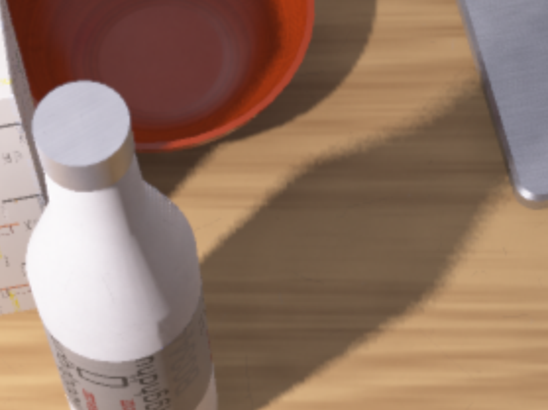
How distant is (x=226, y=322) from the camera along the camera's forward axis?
0.786 m

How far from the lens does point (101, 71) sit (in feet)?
2.757

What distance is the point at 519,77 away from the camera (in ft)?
2.702

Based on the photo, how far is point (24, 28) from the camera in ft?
2.706

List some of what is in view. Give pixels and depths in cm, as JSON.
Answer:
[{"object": "bottle", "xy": [118, 289], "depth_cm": 61.9}, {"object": "bowl", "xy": [164, 8], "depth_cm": 85.5}]

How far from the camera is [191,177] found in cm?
81.8

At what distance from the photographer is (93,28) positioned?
85.1 centimetres

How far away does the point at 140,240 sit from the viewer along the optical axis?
0.611m

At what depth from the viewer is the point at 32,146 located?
2.289ft

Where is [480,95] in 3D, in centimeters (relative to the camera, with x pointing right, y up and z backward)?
(9.0, 4.8, -83.4)
